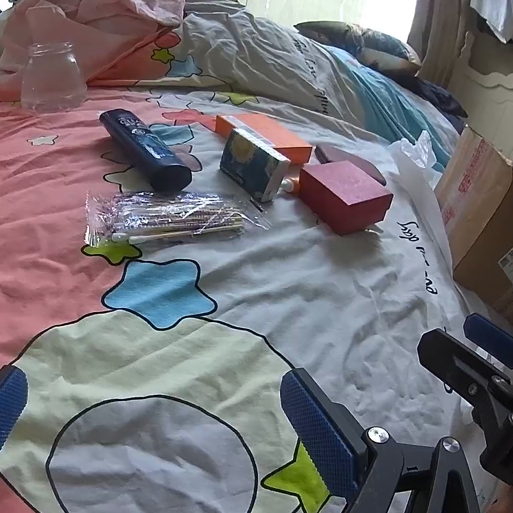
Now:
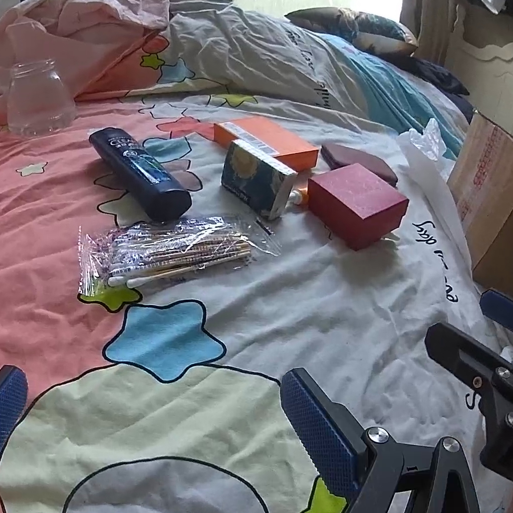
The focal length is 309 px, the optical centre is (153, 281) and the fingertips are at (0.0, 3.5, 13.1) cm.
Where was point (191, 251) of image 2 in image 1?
[189, 217]
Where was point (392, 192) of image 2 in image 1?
[378, 186]
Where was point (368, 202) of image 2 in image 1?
[354, 192]
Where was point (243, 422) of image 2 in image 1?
[231, 371]
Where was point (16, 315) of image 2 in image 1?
[20, 263]
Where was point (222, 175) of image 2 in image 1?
[221, 160]
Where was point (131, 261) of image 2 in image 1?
[134, 221]
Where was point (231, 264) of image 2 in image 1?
[225, 234]
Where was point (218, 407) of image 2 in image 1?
[208, 356]
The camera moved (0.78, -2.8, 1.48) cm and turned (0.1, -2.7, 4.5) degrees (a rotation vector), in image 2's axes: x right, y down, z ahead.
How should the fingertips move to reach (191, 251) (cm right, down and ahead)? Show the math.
In image 1: (189, 217)
Lens distortion: small
Without the rotation = (189, 217) rotated by (-0.1, 2.7, -4.5) degrees = (199, 214)
Parallax in y = 214 - 251 = -37 px
Pixels from centre = 214 - 281 = -67 px
Depth = (focal length * move down - pixels from centre * move ahead) / parallax = (309 * (-2.8) - (-67) * 1.48) / (-37) = (-865.2 - (-99.16)) / (-37) = -766.04 / (-37) = 20.7 cm
Right of the camera = (x - centre x) * depth / focal length = (191 - 153) * 20.7 / 309 = 2.5 cm
Down from the camera = (y - centre y) * depth / focal length = (251 - 281) * 20.7 / 309 = -2.0 cm
From the fingertips = (right, down, depth) - fingertips = (2.5, -2.0, 20.7) - (0.0, 3.5, 13.1) = (2.5, -5.5, 7.6) cm
Is that point where the fingertips would close? no
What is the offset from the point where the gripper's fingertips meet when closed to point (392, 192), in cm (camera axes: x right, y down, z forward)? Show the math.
In image 1: (378, 186)
Lens distortion: too large to triangulate
Depth by eye ≈ 19.7 cm
Right of the camera ≈ 20.4 cm
Down from the camera ≈ -7.7 cm
From the fingertips = (right, down, depth) - fingertips = (20.4, -7.7, 19.7) - (0.0, 3.5, 13.1) = (20.4, -11.2, 6.6) cm
Is that point where the fingertips would close? no
